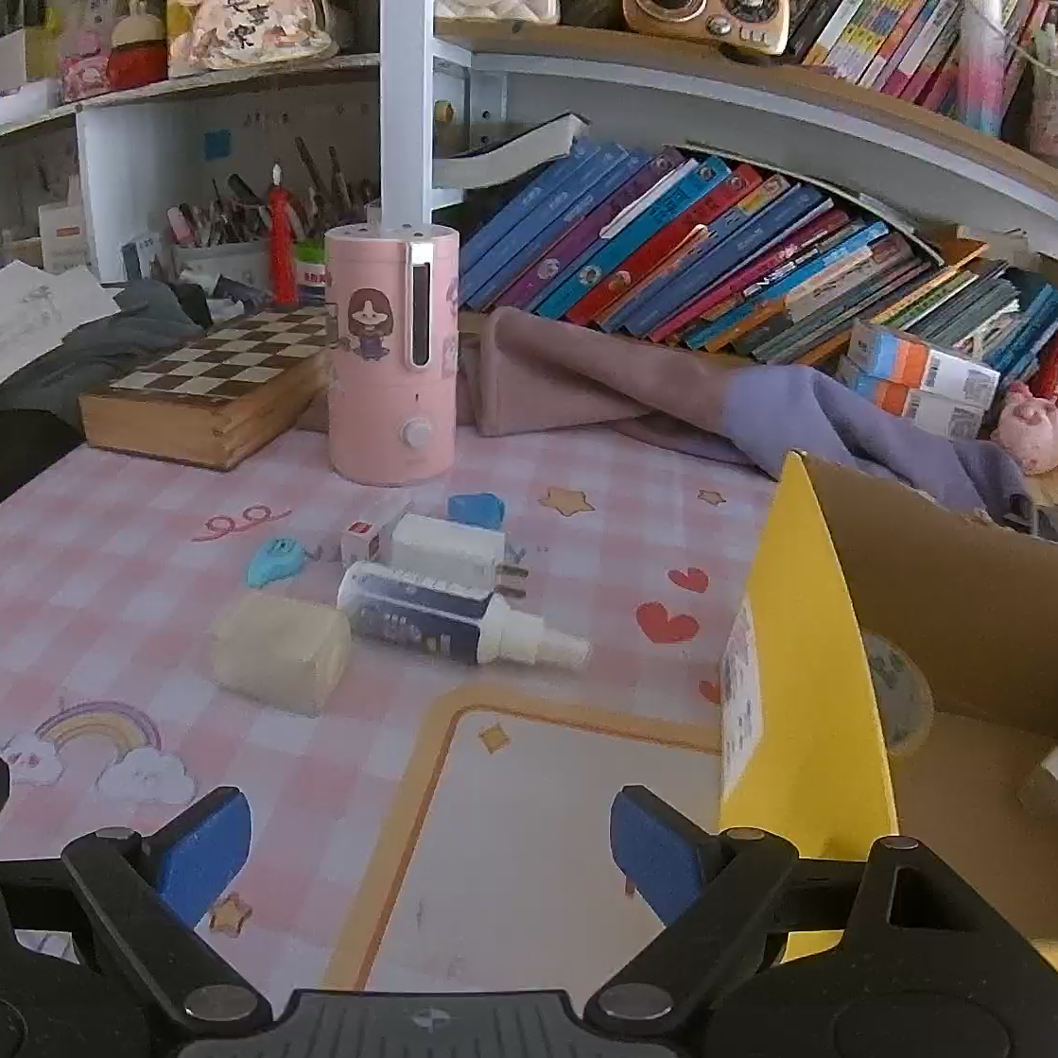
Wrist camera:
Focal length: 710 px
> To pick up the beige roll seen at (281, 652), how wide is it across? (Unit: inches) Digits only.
2.5
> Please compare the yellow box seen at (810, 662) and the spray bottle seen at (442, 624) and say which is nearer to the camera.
yellow box
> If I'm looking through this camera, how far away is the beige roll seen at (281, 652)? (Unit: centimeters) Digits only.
30.4
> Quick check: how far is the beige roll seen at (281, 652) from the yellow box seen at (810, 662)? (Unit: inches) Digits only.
8.4
